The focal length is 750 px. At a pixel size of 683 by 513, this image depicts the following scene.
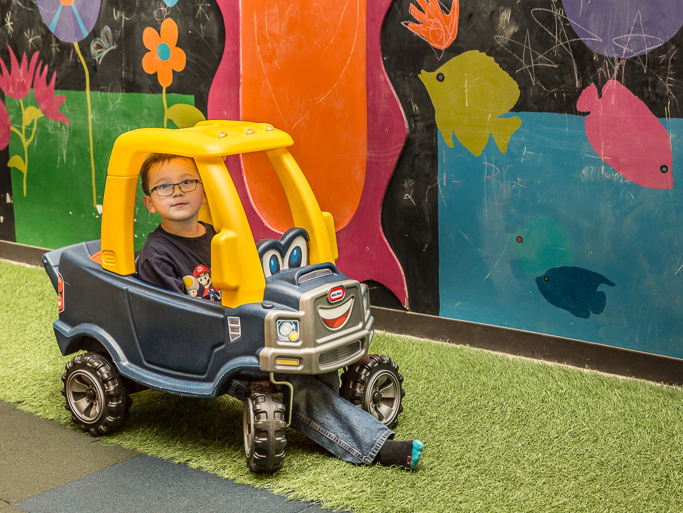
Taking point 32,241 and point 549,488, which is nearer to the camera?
point 549,488

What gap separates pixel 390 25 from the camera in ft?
11.0

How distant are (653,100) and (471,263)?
1.01 m

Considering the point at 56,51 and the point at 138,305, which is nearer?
the point at 138,305

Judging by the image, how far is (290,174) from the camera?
8.54 feet

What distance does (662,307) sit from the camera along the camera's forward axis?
2912 millimetres

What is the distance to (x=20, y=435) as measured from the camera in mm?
2629

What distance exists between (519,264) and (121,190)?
5.53 ft

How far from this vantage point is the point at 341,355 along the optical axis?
7.79ft

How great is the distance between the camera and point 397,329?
12.0 feet

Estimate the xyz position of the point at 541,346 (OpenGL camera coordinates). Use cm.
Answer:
(86, -39, -322)

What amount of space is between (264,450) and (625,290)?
5.27 ft

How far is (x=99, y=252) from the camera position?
2825 millimetres

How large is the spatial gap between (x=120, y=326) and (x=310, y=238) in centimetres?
71

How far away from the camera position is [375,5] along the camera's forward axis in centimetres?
336

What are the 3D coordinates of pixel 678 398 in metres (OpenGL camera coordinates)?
(1.26, -0.53, -2.82)

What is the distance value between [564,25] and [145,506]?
7.48 feet

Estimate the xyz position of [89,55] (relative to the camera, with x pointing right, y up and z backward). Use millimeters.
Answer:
(-1512, 1204, -4512)

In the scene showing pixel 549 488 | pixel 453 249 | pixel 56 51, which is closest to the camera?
pixel 549 488

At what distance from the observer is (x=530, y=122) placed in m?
3.06

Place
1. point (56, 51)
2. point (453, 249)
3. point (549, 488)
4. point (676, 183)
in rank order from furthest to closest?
point (56, 51), point (453, 249), point (676, 183), point (549, 488)

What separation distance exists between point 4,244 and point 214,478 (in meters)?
3.49
